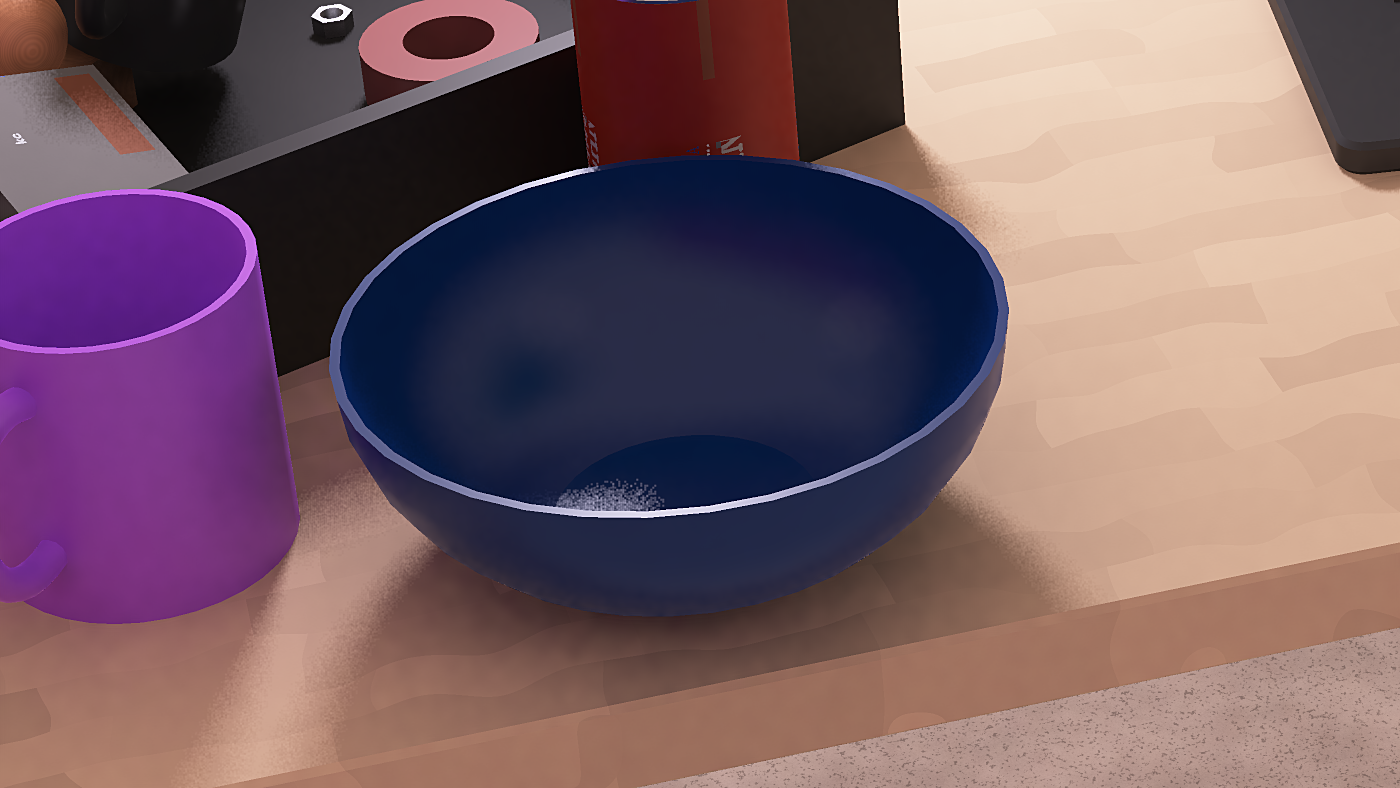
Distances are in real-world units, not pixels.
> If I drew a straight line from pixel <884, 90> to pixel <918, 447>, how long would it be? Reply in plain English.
Looks like 1.0 feet.
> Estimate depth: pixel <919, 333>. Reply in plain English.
About 4.0 feet.
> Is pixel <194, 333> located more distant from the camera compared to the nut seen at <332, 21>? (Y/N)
N.
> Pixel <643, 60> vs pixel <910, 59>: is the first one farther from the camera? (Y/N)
N.
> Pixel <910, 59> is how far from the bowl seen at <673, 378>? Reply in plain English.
0.7 feet
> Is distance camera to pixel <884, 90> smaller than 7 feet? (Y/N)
Y.
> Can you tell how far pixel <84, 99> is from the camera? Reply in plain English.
That's 4.5 feet.
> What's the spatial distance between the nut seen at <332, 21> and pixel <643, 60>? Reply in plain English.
I'd say 0.9 feet.
